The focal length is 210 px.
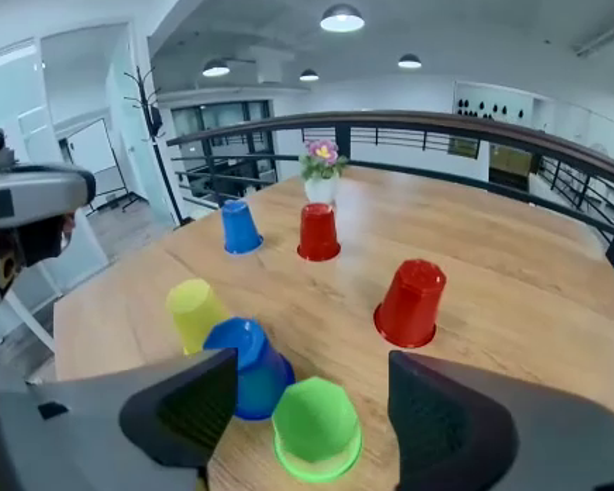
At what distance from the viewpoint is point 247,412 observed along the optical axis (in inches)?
5.75

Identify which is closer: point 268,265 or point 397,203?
point 268,265

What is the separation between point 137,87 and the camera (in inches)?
56.61

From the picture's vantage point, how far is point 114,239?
88.35 inches

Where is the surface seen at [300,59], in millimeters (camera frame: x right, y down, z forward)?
(-181, -4962, 4696)

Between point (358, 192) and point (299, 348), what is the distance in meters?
0.476

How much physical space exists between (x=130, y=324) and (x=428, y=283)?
1.221 feet

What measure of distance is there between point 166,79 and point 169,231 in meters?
3.660

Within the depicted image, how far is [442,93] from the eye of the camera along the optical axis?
3.881 m

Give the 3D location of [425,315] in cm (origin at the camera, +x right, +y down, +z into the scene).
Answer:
(11.3, 6.7, 18.2)

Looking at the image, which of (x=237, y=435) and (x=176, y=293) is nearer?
(x=237, y=435)

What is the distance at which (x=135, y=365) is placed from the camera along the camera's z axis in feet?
0.626

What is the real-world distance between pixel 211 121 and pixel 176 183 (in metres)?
4.026

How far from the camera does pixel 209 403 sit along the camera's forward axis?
62 mm

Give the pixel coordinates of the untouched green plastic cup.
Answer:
[316,429]

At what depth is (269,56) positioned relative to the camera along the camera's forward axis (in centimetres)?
401.9

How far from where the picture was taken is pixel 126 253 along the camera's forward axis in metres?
1.939

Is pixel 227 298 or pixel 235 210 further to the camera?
pixel 235 210
